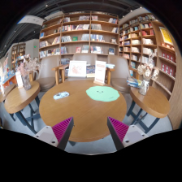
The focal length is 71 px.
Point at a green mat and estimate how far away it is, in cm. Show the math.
Pixel: (102, 93)
Edge pixels: (87, 93), (119, 93)
Span in the image = 119 - 87 = 32 px
True span ≈ 25.0 cm
Depth = focal length · true span / span in the image = 71 · 25.0 / 32 = 55.5 cm
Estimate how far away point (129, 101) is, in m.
1.402
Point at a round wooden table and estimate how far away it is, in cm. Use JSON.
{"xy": [85, 114], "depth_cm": 34.9}
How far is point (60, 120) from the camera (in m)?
0.297
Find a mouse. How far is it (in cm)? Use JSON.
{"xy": [61, 96], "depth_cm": 45.3}
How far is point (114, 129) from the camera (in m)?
0.098
